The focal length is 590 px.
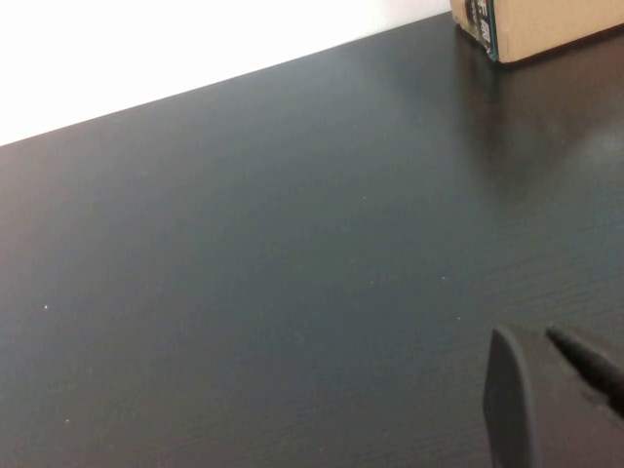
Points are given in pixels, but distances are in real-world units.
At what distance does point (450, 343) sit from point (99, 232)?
0.929 ft

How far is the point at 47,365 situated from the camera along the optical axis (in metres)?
0.357

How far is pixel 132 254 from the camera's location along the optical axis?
41.2 centimetres

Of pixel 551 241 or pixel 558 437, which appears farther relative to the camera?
pixel 551 241

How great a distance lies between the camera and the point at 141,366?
33.3 cm

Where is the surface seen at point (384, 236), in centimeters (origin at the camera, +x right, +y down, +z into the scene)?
(4.5, -0.3, 34.9)

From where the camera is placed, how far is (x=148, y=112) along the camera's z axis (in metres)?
0.576

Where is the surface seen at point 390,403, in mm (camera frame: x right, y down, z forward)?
(38, 74, 271)

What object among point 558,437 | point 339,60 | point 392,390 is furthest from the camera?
point 339,60

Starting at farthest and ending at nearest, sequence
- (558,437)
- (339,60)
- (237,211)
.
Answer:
(339,60), (237,211), (558,437)

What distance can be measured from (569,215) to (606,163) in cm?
4.6

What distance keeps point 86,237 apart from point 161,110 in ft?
0.580

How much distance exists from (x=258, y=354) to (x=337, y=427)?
0.209ft

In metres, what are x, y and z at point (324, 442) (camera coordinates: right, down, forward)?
(0.007, 0.090, 0.267)

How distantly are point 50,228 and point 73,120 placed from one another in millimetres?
176

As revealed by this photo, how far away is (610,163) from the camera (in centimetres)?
33.5

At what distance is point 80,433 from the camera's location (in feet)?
1.019

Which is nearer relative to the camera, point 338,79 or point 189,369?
point 189,369

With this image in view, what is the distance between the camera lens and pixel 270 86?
537 mm

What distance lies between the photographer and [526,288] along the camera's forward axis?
29.3 cm

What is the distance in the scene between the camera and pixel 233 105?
53.1 cm

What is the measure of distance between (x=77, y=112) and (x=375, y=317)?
0.428m
